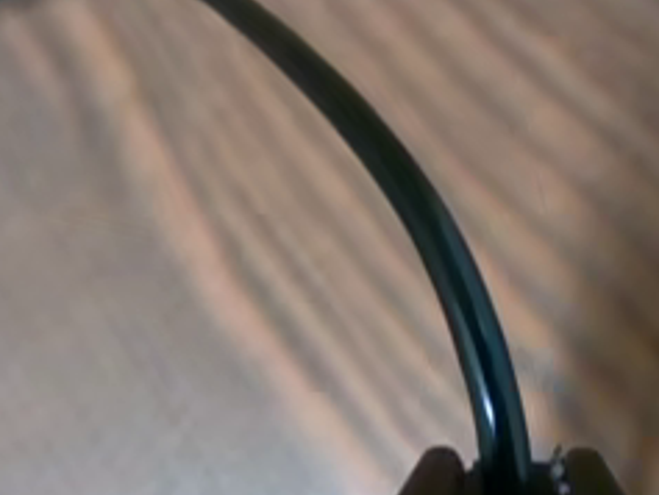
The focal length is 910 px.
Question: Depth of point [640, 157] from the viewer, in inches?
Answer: Roughly 6.3in

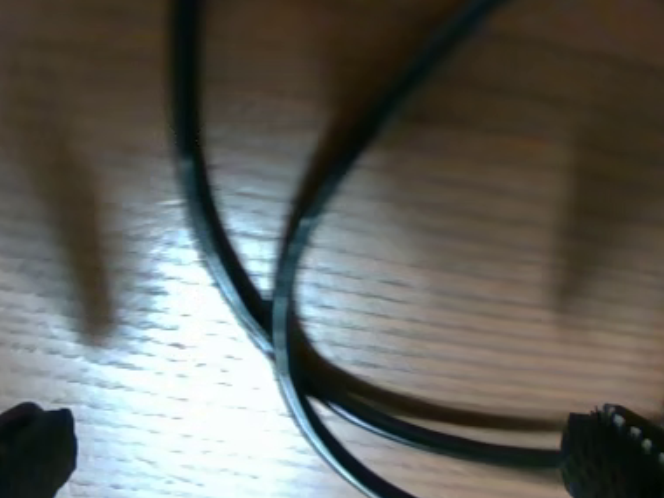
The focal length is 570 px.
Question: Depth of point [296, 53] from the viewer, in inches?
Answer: Roughly 3.5in

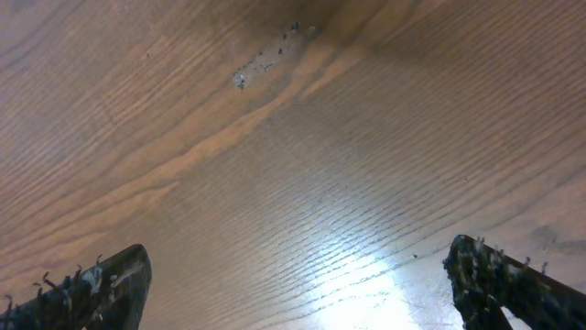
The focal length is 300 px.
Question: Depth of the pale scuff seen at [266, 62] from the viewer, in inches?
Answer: Roughly 9.9in

